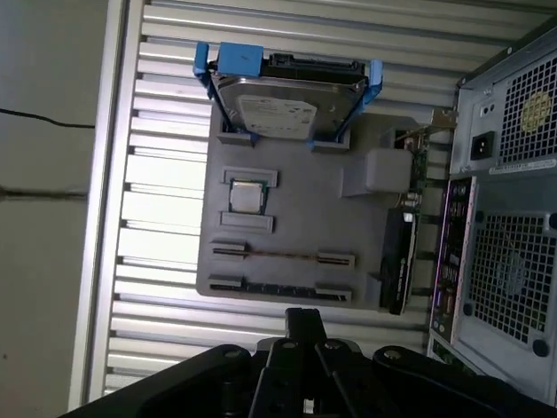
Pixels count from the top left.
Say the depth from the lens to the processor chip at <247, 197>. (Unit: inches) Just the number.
14.1
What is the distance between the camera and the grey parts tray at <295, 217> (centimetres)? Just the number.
36.6
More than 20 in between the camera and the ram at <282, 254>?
No
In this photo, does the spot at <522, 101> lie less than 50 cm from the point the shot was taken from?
Yes
